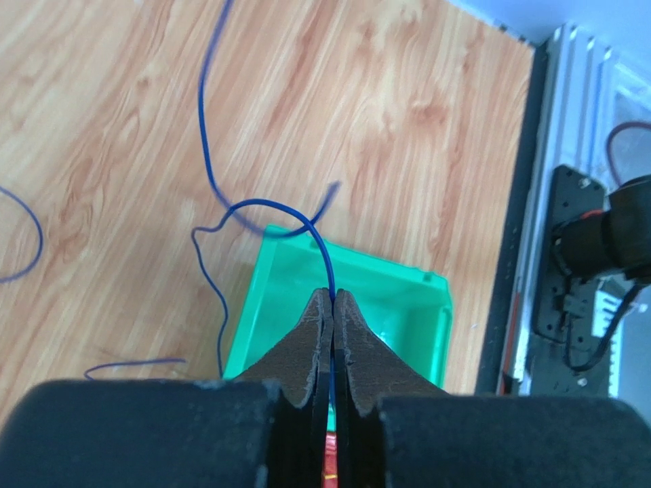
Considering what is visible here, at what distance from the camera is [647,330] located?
0.48 m

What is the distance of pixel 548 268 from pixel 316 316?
40.8 centimetres

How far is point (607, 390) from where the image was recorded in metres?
0.44

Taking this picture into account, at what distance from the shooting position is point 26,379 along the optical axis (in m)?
0.30

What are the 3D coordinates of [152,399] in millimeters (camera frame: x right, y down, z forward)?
(-13, 11, 32)

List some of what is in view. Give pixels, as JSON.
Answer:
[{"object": "blue cable", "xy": [315, 242]}]

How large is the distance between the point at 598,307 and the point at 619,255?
11.5 cm

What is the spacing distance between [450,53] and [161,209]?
355 mm

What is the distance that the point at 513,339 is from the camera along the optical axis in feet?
1.41

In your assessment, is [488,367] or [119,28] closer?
[119,28]

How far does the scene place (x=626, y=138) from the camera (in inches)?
21.50

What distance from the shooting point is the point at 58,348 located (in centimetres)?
30.9

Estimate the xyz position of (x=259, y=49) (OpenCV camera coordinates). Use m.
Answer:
(-0.062, -0.182, 0.414)

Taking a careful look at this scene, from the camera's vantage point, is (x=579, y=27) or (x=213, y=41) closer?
(x=213, y=41)

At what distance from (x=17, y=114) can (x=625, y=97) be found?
0.67 meters

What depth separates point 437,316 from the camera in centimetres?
35.7

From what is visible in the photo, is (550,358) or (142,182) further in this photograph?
(550,358)

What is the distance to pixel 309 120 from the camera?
0.41m
